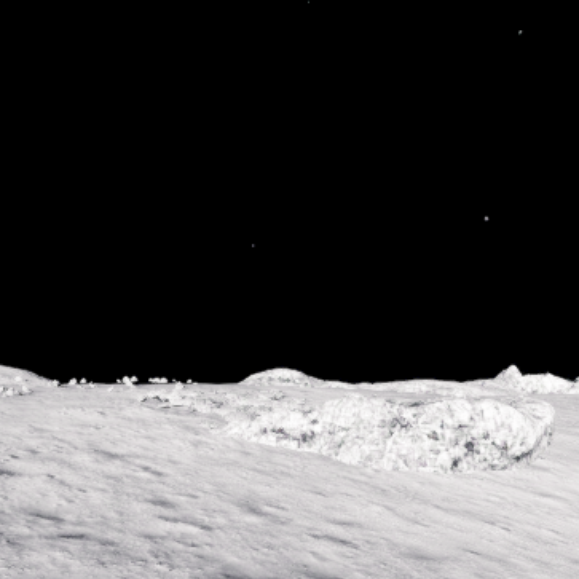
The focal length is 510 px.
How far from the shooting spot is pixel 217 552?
8.83m

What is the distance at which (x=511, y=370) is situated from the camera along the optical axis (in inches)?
1666

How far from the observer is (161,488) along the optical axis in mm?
12425

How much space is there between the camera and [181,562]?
8.22 m

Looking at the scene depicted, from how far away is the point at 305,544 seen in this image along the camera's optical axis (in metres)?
9.63

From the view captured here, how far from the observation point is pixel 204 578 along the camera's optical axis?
25.1ft

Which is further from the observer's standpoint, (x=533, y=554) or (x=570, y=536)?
(x=570, y=536)

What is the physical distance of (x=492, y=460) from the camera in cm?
1707

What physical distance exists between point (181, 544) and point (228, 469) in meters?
5.71

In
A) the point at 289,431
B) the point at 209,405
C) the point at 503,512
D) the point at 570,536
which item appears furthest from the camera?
the point at 209,405

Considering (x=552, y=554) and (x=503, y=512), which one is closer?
(x=552, y=554)

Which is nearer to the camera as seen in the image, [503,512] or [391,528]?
[391,528]

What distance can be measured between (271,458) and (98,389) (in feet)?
44.3

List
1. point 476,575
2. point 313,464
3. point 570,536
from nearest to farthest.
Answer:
point 476,575
point 570,536
point 313,464

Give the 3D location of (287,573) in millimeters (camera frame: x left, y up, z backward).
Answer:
(22, -4885, -8226)

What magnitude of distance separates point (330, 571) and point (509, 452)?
442 inches

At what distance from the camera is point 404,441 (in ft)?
55.2

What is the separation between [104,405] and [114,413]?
1710 mm

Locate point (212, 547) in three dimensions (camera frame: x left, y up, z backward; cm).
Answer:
(138, -479, -904)

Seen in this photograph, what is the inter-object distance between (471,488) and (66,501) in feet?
37.7

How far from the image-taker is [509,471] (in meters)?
17.3

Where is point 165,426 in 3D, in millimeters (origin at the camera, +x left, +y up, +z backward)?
(4565, -5316, -19241)

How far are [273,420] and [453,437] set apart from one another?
658cm
